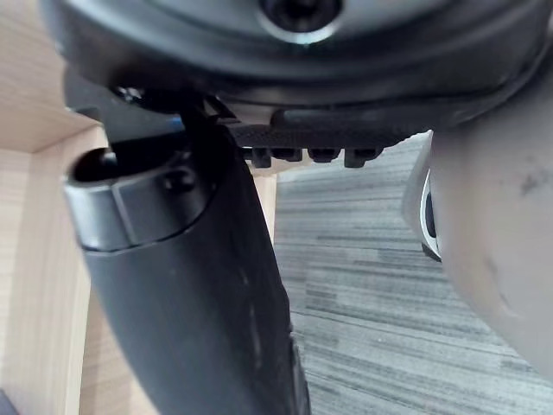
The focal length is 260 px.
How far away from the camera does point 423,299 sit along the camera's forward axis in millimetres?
544

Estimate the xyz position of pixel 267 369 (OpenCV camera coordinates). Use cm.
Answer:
(-0.3, 4.1, 6.7)

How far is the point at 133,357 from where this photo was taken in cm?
6.1

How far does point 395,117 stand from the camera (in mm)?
61

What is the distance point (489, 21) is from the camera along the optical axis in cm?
4.2

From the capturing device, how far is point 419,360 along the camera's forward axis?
537 mm

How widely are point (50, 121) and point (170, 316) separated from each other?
19.08 inches

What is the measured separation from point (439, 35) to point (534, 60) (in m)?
0.023

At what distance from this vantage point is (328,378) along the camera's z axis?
0.649 metres

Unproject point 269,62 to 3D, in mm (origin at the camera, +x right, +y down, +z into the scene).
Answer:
(-2, -27, 46)

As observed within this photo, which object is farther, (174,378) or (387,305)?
(387,305)

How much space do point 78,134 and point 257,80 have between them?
50.7 centimetres

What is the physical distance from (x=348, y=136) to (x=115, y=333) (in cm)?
8.0

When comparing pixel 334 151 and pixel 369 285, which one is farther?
pixel 369 285

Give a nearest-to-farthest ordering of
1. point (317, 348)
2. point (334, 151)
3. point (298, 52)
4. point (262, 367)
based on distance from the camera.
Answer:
point (298, 52) → point (262, 367) → point (334, 151) → point (317, 348)

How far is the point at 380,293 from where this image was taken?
59.6 centimetres

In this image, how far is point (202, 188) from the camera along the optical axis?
0.171 feet

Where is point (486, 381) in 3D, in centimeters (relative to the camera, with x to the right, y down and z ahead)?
(37.8, 31.1, 47.0)

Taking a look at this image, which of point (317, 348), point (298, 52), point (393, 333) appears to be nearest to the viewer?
point (298, 52)

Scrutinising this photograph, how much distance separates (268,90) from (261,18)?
0.040ft

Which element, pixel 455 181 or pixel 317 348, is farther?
pixel 317 348

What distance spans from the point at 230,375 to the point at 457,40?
81 mm

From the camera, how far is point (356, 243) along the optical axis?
639mm
